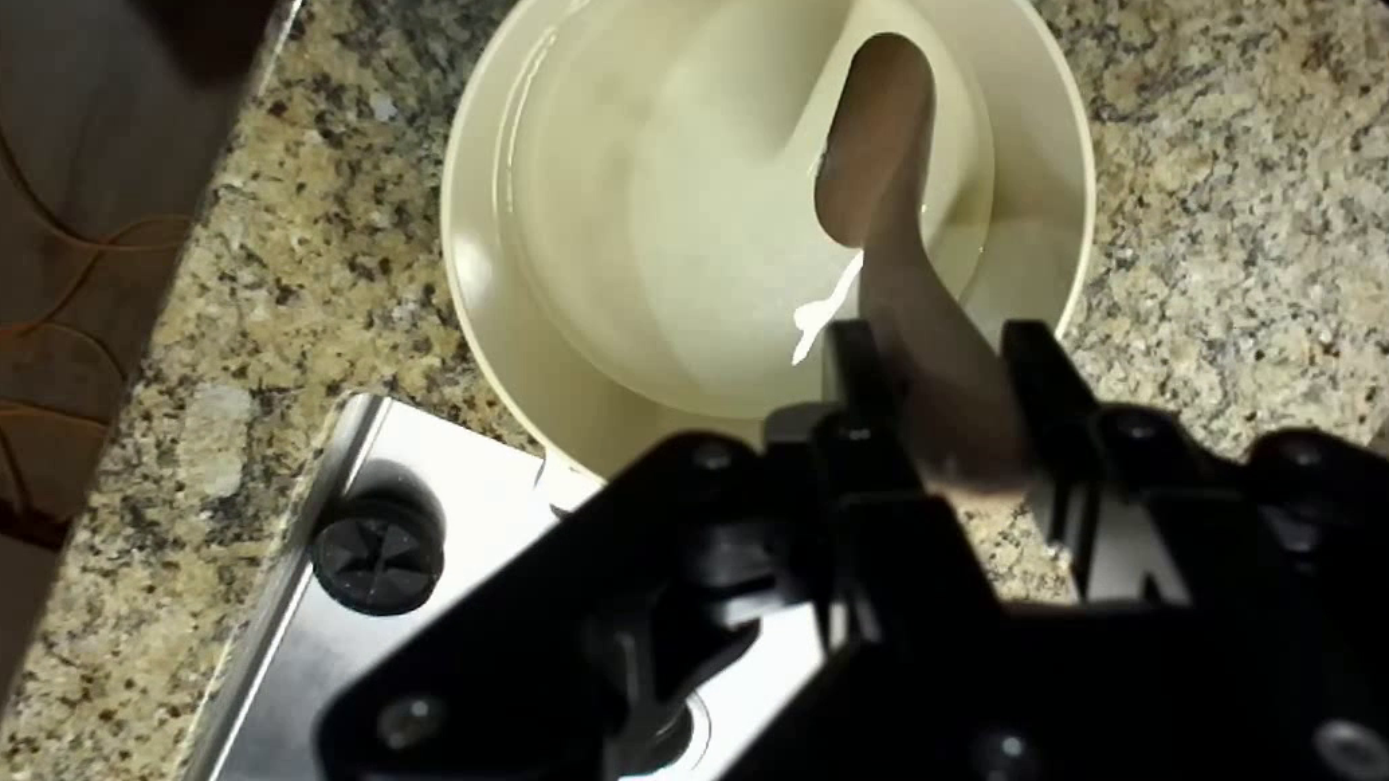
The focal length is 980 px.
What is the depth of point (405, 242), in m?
0.46
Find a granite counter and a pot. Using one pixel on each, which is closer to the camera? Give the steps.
Granite counter: at (348, 258), depth ~ 46.1 cm
Pot: at (1046, 165), depth ~ 40.8 cm
Compare the depths: 40.8 < 46.1
Answer: pot
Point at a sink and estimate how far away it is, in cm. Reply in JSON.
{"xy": [477, 487], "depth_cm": 66.7}
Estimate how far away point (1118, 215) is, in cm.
50.0
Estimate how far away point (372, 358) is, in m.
0.48
